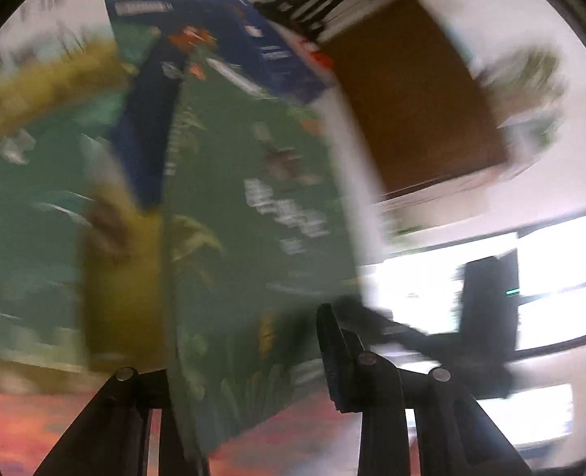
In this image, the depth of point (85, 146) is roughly 8.5 centimetres.
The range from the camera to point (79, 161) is 8.3 centimetres.
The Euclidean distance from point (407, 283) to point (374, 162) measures 147.6 centimetres.
